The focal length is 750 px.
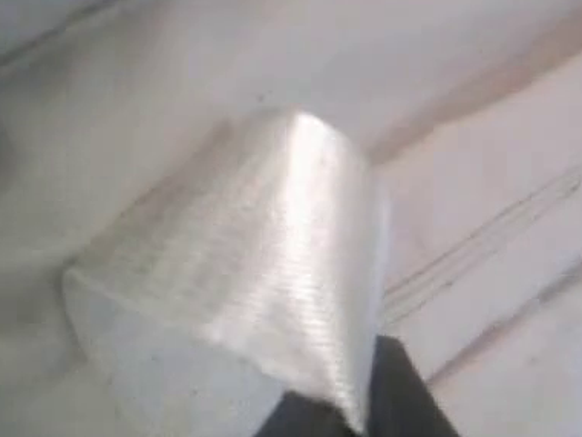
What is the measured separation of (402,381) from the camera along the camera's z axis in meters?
0.100

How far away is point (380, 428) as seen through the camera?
0.298ft

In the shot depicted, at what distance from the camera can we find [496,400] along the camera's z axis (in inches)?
12.20

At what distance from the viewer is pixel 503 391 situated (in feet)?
1.022

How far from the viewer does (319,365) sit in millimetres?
104

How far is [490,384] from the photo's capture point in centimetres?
30.9

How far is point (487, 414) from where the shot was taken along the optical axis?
12.12 inches

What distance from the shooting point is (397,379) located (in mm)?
101
